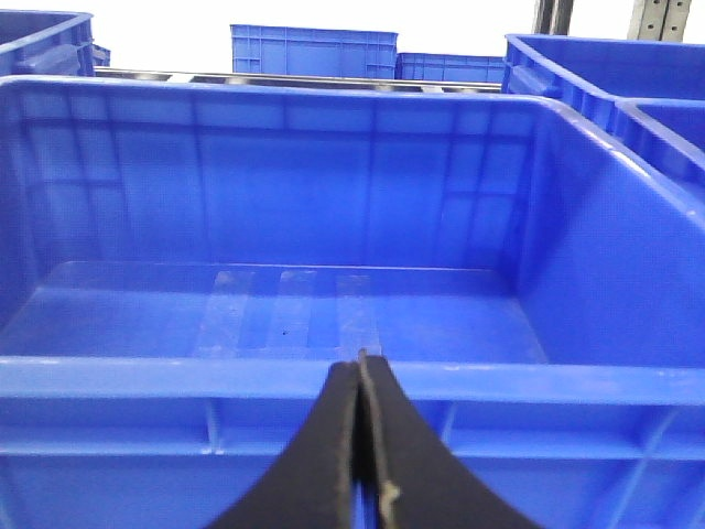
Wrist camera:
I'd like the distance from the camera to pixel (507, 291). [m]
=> about 0.475 m
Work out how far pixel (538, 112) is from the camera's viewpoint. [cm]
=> about 42.6 cm
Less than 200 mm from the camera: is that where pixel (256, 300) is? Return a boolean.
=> false
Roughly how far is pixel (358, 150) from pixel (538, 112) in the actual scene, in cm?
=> about 14.3 cm
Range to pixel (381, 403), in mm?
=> about 92 mm
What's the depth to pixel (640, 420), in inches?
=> about 6.6 in
